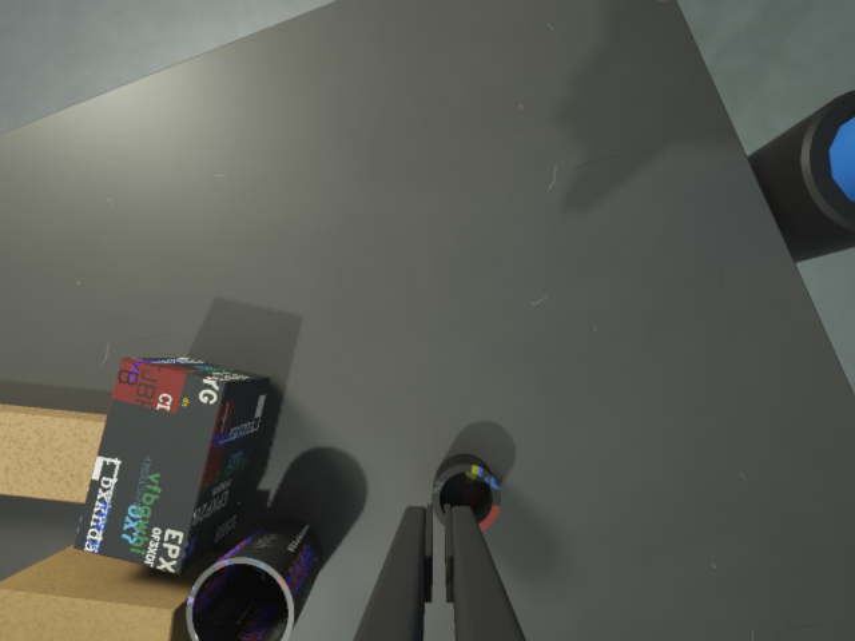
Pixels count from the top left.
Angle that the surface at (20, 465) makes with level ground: 0°
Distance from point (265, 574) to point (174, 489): 9.7 centimeters
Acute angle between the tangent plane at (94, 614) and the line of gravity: 90°
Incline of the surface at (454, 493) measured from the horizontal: 0°
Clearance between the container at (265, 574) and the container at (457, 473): 7.3 centimeters
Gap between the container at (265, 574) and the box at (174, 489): 1.0 centimeters
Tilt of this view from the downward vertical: 4°
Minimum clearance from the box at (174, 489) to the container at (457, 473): 11.2 centimeters
